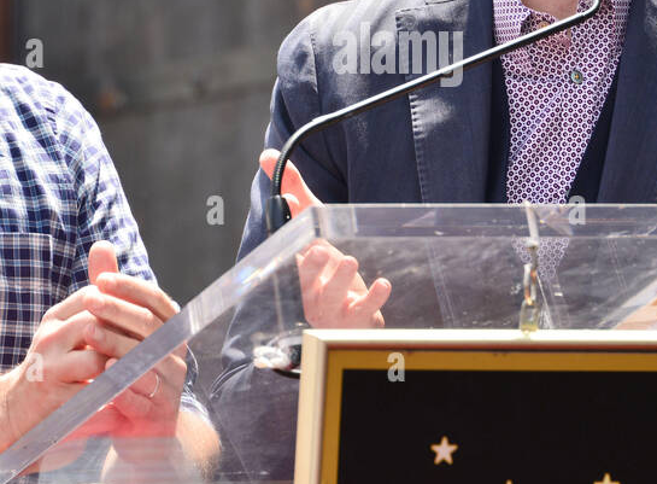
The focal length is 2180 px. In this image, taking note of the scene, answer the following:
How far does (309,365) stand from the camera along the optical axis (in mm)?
1977

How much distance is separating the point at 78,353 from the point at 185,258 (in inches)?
144

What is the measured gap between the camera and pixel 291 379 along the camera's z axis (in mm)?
2196

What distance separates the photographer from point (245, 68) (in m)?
5.95

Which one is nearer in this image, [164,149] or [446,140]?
[446,140]

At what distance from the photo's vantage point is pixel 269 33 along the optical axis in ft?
19.3

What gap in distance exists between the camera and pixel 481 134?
9.92 feet

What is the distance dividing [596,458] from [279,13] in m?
3.98

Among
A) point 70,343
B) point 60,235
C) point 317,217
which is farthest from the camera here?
point 60,235

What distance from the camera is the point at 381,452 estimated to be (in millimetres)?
1982

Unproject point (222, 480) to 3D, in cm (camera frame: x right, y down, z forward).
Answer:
(-11, 24, 225)

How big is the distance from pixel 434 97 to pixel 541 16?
0.23 metres

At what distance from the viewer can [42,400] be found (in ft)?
8.34

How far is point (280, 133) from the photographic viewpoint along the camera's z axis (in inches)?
125

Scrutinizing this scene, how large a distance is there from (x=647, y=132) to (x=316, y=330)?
3.65 ft

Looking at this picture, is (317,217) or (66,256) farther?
(66,256)

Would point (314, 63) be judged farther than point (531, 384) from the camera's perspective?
Yes

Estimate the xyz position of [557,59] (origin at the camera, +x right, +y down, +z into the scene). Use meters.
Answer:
(0.33, -0.26, 3.15)

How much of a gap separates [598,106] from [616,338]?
1152 mm

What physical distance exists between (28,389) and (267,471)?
410 millimetres

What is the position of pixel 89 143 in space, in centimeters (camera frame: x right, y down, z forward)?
(-34, -14, 314)

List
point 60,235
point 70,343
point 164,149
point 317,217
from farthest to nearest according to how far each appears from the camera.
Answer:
point 164,149
point 60,235
point 70,343
point 317,217

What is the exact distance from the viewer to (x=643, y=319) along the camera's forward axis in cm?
206
